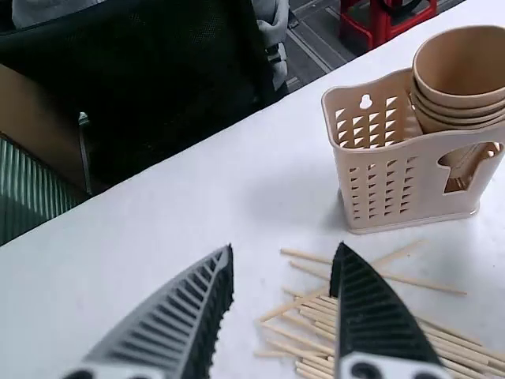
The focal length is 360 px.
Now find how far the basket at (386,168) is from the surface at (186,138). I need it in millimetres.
627
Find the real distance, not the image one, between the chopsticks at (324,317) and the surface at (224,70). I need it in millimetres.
557
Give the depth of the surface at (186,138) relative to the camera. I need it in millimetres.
862
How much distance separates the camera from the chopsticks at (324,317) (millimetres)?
350
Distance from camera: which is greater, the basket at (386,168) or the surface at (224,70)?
surface at (224,70)
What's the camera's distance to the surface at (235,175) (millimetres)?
477
